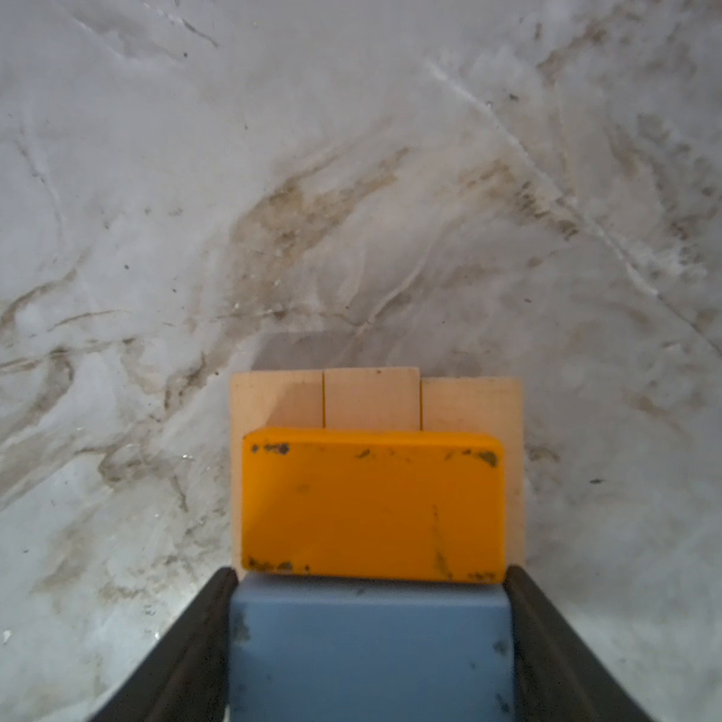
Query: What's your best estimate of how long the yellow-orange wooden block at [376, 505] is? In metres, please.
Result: 0.057 metres
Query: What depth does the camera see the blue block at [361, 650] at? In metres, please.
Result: 0.083 metres
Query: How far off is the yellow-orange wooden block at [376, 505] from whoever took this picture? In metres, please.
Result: 0.088 metres
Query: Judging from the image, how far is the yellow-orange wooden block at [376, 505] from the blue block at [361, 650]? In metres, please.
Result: 0.027 metres
